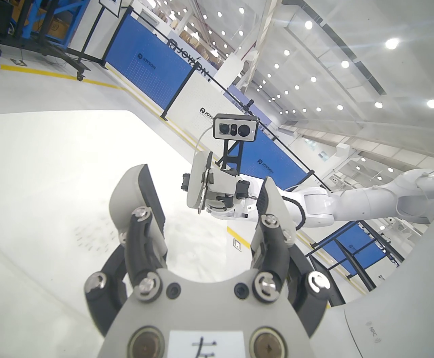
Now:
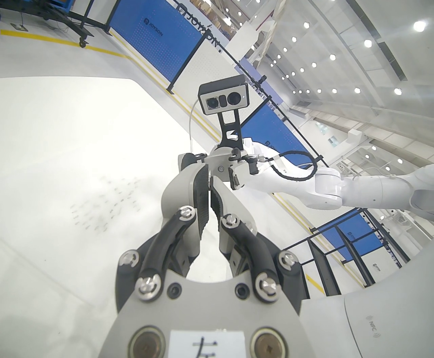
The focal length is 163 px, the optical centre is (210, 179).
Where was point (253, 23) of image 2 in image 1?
[238, 54]
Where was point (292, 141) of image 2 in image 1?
[283, 158]
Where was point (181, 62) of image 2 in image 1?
[174, 91]
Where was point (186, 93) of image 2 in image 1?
[179, 119]
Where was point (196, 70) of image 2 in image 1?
[188, 98]
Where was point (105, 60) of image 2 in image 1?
[102, 92]
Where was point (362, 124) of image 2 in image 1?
[348, 137]
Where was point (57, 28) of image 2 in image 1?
[55, 63]
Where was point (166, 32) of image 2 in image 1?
[159, 65]
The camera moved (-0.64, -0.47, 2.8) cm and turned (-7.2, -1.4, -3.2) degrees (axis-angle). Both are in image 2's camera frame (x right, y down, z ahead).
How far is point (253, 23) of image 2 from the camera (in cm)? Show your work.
Same point in image 1: (238, 54)
Lens distortion: too large to triangulate
Estimated depth ≈ 457.5 cm
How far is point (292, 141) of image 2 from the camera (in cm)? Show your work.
Same point in image 1: (283, 158)
Lens distortion: small
With the camera's turn undone = (283, 158) rotated by (7.2, 1.4, 3.2) degrees = (291, 141)
Parallax in x = 291 - 292 = -1 px, too small to triangulate
Estimated depth ≈ 310.2 cm
